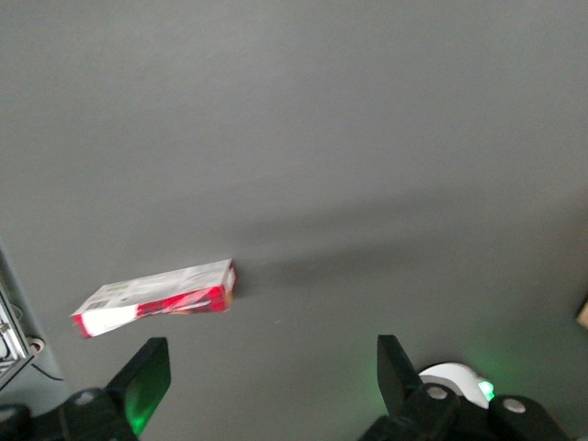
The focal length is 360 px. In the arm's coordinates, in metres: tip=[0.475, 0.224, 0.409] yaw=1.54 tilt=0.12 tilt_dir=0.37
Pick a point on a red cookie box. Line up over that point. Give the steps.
Red cookie box: pixel (157, 299)
Spot straight below the gripper: (274, 188)
Gap right in the picture: about -0.165 m
Gap up in the picture: about -0.136 m
Picture right, in the arm's axes = (cos(yaw), sin(yaw)) = (cos(1.54), sin(1.54)) = (0.031, 1.000)
Picture up, in the arm's axes = (-sin(yaw), cos(yaw)) = (-1.000, 0.031)
Move = gap right * picture right + gap up * picture up = -0.165 * (0.031, 1.000) + (-0.136) * (-1.000, 0.031) = (0.131, -0.169) m
Goal = tip + move = (0.475, 0.224) + (0.131, -0.169) = (0.606, 0.055) m
Length of the move = sqrt(0.131^2 + (-0.169)^2) = 0.214 m
Already lined up (within 0.02 m)? 0.214 >= 0.02, so no
